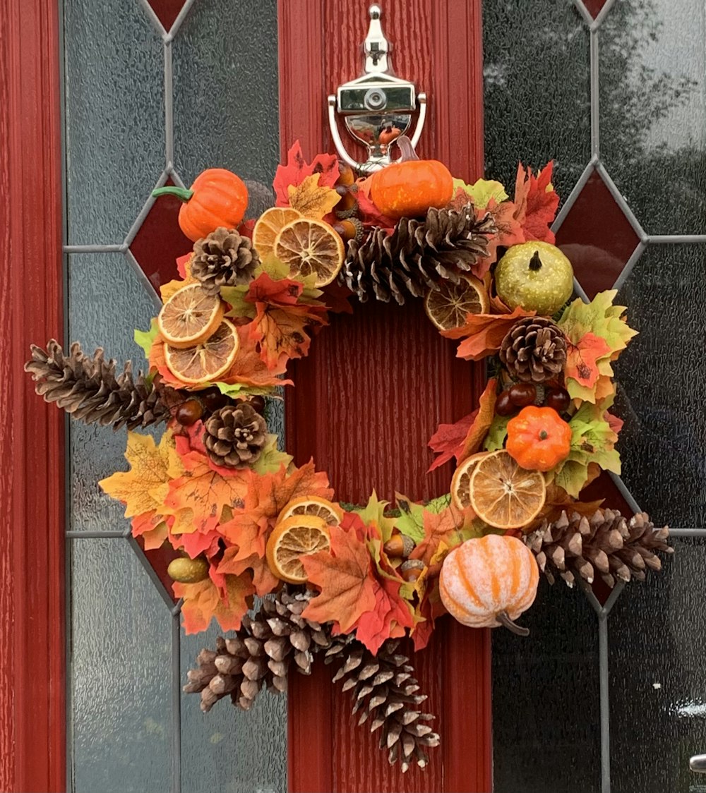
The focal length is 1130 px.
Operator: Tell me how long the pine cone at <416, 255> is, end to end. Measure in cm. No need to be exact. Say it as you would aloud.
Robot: Fourteen centimetres.
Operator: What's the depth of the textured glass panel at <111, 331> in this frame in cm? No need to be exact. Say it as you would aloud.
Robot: One hundred thirteen centimetres.
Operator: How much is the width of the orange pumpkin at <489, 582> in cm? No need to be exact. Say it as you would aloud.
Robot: Eight centimetres.
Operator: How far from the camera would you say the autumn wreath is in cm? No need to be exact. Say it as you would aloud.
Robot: Ninety-nine centimetres.
